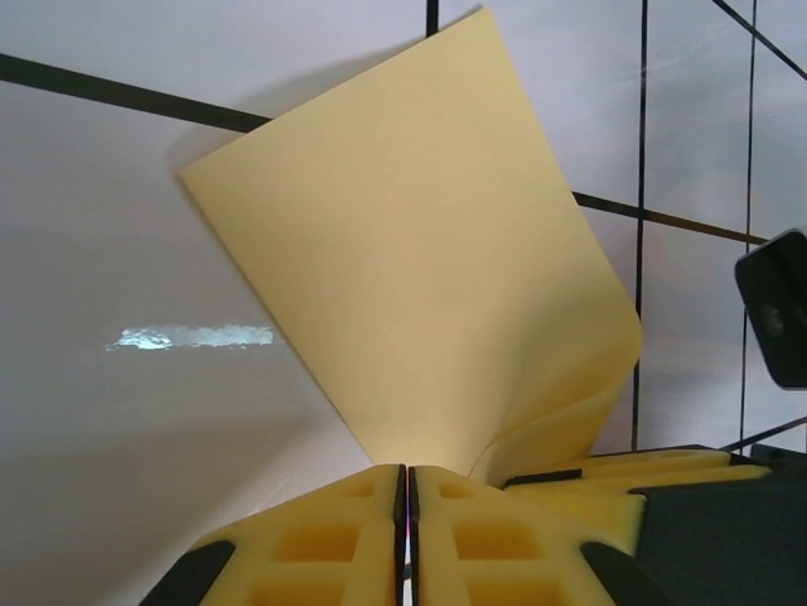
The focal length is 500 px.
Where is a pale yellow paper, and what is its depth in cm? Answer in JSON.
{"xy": [399, 217], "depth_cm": 11.8}
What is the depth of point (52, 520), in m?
0.08
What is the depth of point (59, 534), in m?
0.08
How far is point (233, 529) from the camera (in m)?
0.07
